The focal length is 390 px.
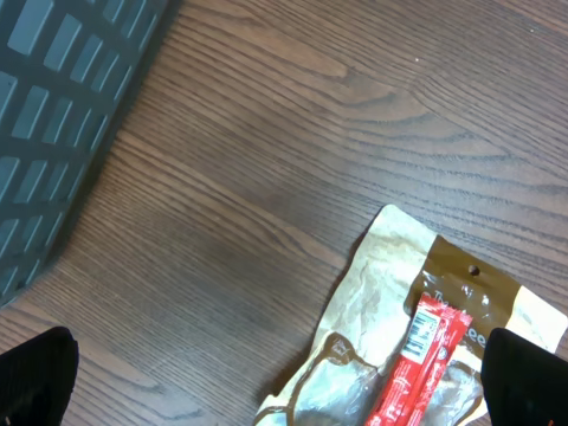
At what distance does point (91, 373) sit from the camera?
304 mm

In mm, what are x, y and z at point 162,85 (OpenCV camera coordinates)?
(-94, -99, 295)

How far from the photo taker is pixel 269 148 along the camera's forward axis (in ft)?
0.955

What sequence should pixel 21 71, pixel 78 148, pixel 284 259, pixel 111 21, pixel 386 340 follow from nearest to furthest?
pixel 21 71, pixel 111 21, pixel 78 148, pixel 386 340, pixel 284 259

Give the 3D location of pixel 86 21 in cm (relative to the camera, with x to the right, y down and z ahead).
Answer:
(-9.6, -9.3, 18.4)

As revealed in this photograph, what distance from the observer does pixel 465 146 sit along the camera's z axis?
0.282 meters

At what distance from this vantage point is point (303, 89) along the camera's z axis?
28.9 cm

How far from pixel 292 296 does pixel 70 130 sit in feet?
0.611

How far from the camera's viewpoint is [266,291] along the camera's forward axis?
0.293 metres

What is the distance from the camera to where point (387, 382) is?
258mm

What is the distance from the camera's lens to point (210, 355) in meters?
0.297

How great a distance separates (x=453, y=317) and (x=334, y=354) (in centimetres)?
8.5

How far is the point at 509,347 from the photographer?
8.3 centimetres

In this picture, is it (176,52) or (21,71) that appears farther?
(176,52)

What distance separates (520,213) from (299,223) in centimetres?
16.0

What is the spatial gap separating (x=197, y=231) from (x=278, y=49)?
0.152 metres

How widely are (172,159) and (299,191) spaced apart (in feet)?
0.334

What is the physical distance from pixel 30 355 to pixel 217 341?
0.760 ft

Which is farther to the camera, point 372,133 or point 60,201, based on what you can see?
point 372,133

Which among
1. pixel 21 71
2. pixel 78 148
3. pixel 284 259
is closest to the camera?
pixel 21 71

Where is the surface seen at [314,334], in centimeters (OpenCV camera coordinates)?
(2.3, 9.2, 29.1)

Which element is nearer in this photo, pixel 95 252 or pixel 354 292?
pixel 354 292

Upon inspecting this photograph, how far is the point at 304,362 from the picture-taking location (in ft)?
0.958
